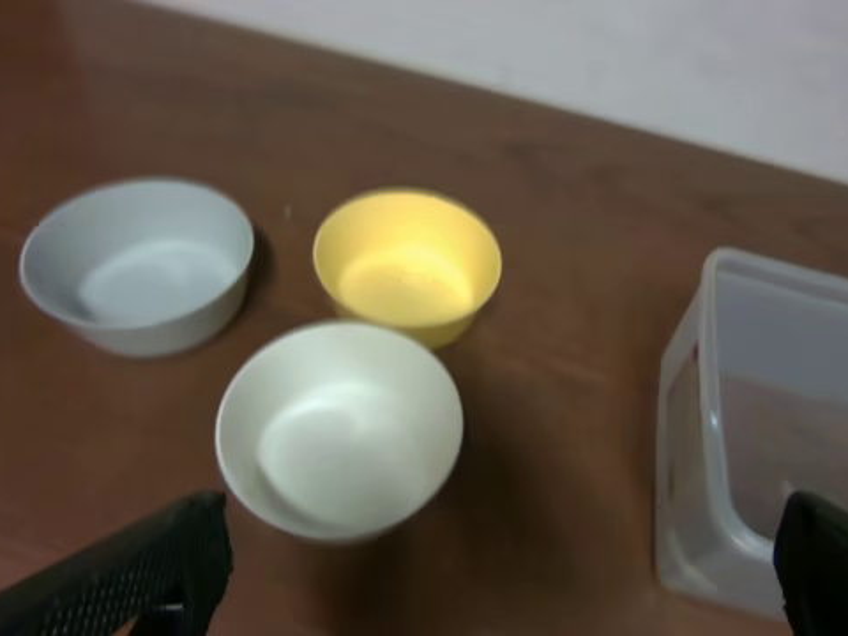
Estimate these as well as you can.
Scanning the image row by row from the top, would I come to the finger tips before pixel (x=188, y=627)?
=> yes
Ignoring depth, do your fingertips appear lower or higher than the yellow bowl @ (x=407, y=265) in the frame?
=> lower
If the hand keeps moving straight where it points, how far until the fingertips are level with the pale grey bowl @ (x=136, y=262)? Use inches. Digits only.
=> 11.2
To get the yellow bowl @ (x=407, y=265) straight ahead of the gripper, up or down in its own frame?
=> down
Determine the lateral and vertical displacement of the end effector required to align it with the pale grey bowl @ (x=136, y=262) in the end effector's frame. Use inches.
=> 9.4 to the left; 2.4 down
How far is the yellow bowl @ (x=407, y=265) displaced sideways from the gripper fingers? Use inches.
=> 2.5 to the left
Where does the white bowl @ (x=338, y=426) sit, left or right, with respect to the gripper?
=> left
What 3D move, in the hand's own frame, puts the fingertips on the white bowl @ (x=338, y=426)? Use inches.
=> 3.5 to the left; 5.0 down; 7.8 forward
